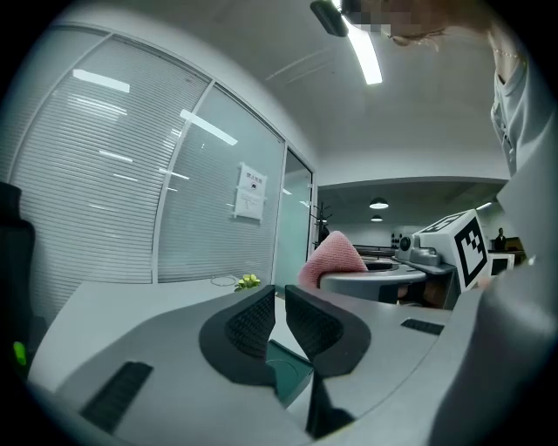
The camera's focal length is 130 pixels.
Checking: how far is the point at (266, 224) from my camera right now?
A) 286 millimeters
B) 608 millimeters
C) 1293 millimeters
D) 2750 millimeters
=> C
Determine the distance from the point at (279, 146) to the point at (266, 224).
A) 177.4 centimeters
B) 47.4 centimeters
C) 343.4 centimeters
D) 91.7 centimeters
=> D
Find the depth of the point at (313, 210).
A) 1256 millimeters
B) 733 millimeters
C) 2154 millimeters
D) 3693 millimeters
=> C
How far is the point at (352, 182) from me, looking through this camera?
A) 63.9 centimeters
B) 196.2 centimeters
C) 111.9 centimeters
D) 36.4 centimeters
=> B
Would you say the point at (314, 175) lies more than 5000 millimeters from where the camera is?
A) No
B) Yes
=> A
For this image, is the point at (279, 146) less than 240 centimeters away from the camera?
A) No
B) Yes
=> B
